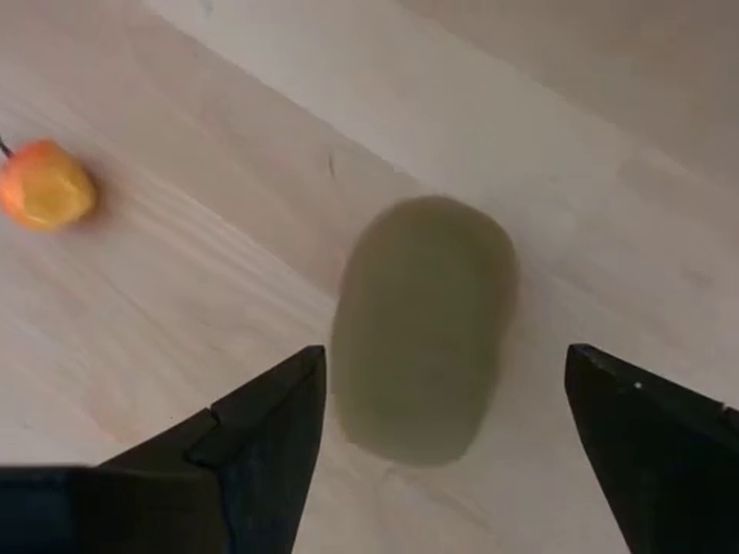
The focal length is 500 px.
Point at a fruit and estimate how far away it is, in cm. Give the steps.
Pixel: (43, 186)
Endpoints: (41, 141), (47, 230)
Apparent size = √((47 - 41)² + (230 - 141)²) = 89 px
Actual size ≈ 3.1 cm
Distance = focal length × actual size / apparent size = 500 × 3.1 / 89 = 17.4 cm
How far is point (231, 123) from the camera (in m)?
0.18
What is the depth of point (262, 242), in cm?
17.7
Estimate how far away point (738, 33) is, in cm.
14.5
